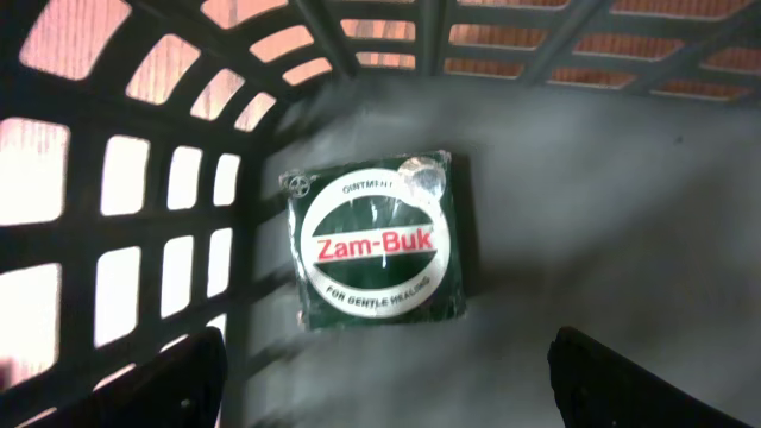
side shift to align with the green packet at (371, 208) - left by 0.4 cm
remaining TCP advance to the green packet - 6.0 cm
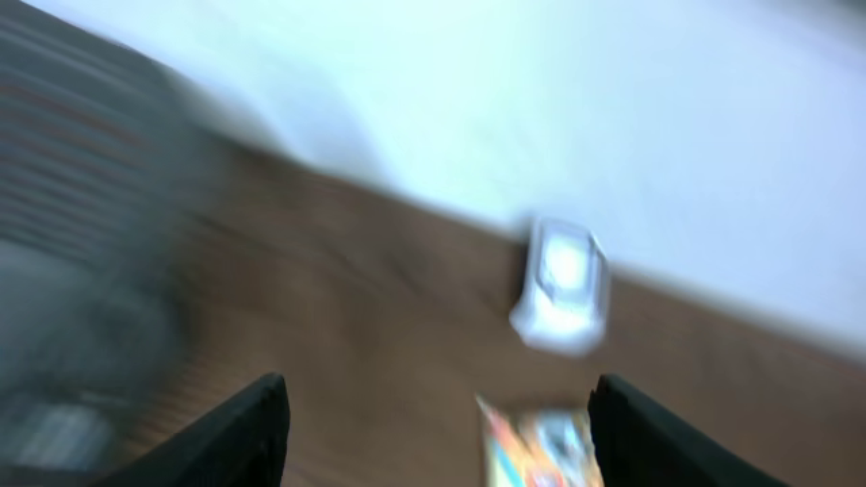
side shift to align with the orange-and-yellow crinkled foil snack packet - right by 10.0 cm
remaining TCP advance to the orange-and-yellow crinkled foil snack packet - 22.4 cm
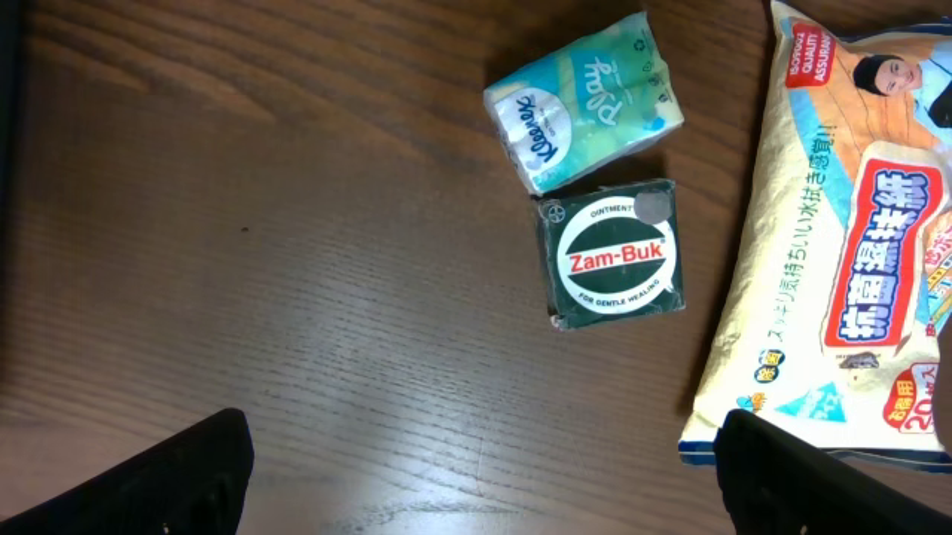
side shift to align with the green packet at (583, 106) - right by 4.4 cm
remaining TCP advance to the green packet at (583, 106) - 14.2 cm
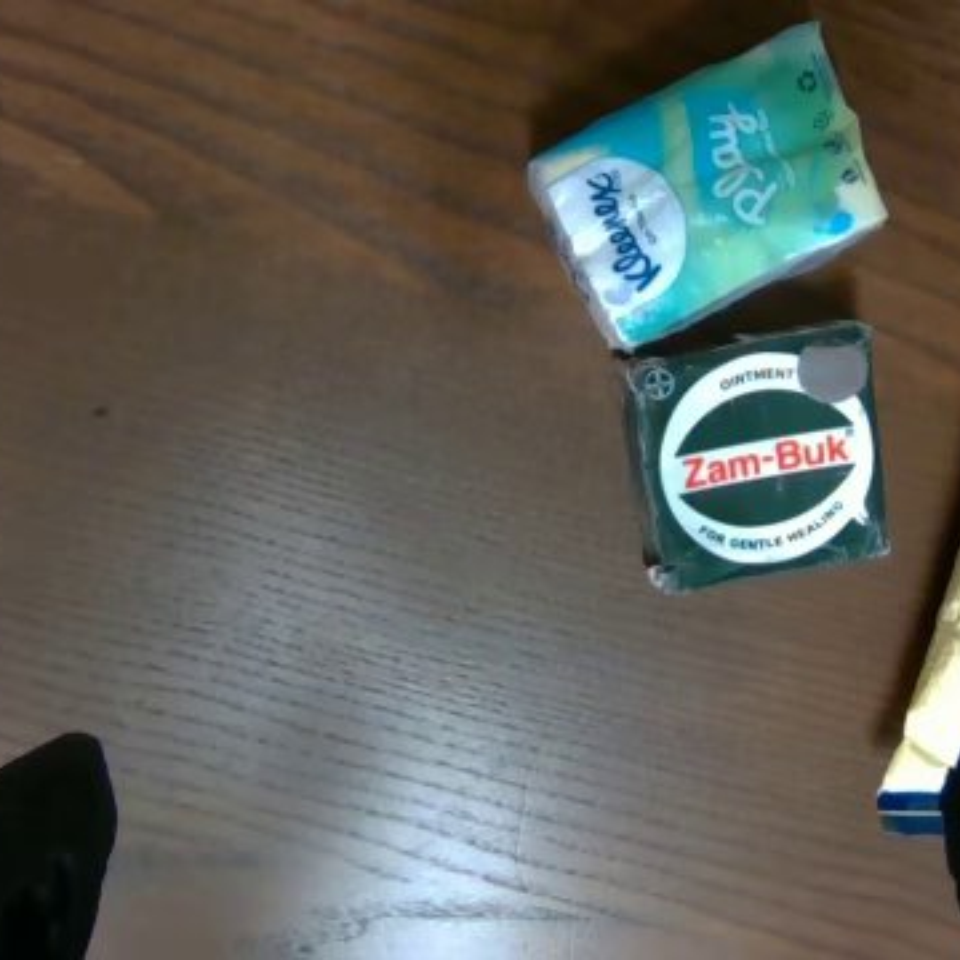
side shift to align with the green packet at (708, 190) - right by 4.4 cm
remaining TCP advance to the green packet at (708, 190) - 14.2 cm
